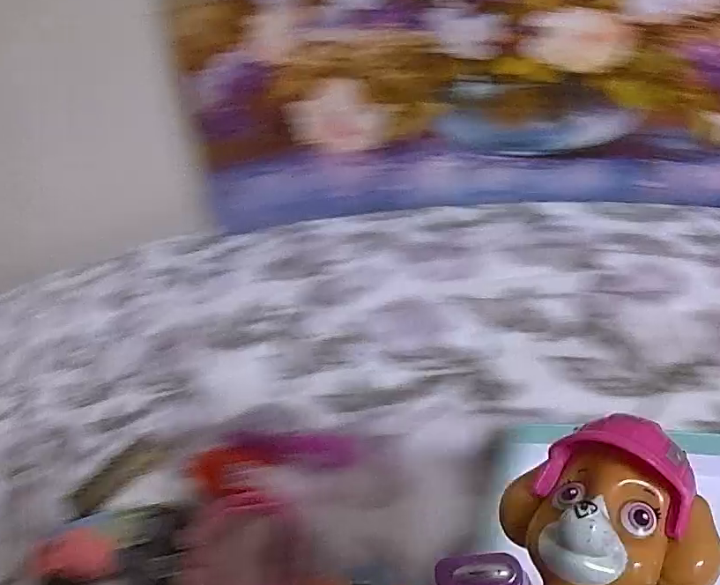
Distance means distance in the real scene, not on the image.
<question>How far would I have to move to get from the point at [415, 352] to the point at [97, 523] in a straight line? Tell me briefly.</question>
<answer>~226 mm</answer>
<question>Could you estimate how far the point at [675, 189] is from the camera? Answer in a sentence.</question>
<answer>I'd say 400 mm.</answer>
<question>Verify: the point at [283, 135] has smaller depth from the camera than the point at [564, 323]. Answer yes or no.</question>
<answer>no</answer>
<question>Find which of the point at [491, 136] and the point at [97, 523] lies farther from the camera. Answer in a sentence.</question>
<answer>I think the point at [491, 136].</answer>
